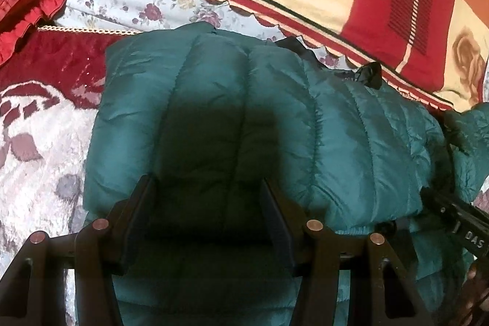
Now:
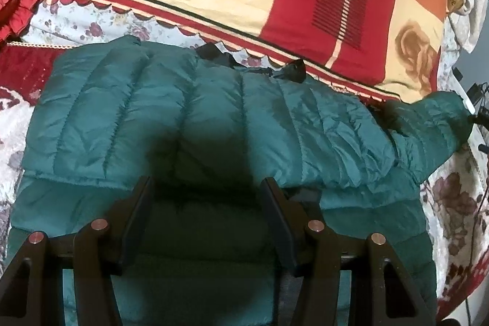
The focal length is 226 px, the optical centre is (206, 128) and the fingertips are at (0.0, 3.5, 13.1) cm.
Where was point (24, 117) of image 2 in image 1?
[69, 123]
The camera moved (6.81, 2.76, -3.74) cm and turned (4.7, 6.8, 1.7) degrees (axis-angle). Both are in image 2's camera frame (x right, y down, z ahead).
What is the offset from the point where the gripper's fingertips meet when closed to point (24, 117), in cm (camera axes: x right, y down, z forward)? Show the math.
In image 1: (69, 123)
Lens distortion: too large to triangulate
Depth ≈ 20.9 cm
Right of the camera ≈ -22.1 cm
Down from the camera ≈ -1.4 cm
Offset = (right, down, depth) - fingertips = (-22.1, -1.4, 20.9) - (0.0, 3.5, 13.1) = (-22.1, -4.9, 7.8) cm
Between the fingers? no
